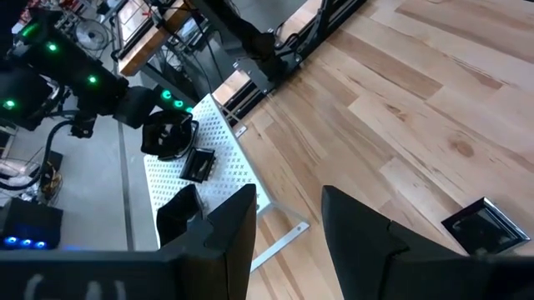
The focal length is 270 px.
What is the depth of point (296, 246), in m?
0.478
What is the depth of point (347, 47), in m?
0.617
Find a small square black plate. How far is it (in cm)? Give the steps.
Location: (482, 229)
Endpoints: (466, 250), (502, 214)
Apparent size = sqrt((502 - 466)^2 + (250 - 214)^2) = 51 px
Actual size: about 6.3 cm
Distance from the camera = focal length * actual size / apparent size = 270 * 6.3 / 51 = 33.4 cm
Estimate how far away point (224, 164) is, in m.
0.464
